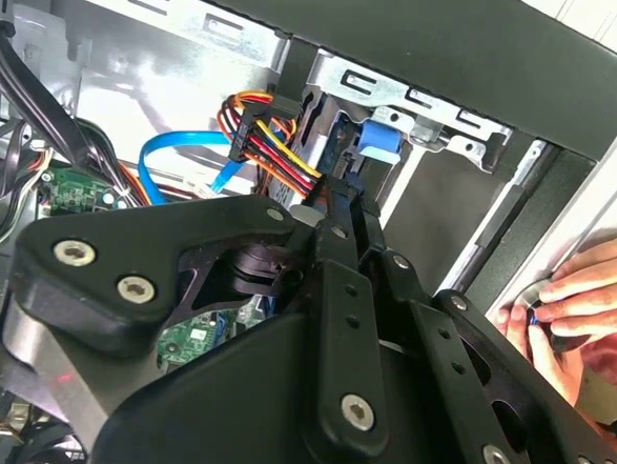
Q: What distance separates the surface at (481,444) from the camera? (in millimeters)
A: approx. 66 millimeters
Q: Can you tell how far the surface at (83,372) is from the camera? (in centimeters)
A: approx. 6.3 centimeters
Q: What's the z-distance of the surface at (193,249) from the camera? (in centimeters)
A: approx. 8.5 centimeters
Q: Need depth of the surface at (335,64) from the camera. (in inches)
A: approx. 5.5 inches
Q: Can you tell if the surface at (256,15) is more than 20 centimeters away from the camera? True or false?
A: false
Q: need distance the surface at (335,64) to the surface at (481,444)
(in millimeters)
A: approx. 118 millimeters
